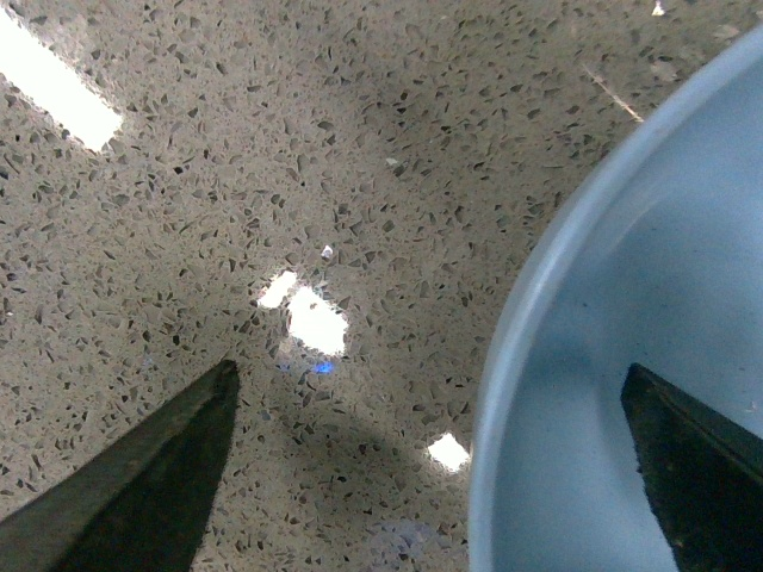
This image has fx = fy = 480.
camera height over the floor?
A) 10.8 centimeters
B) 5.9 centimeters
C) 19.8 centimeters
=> A)
